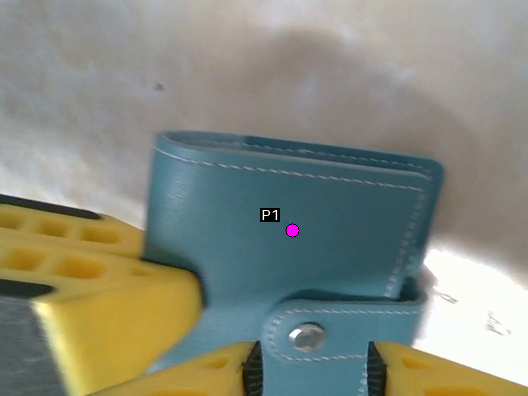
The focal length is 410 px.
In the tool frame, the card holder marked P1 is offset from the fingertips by 6 millimeters to the left, 20 millimeters up and 27 millimeters forward.
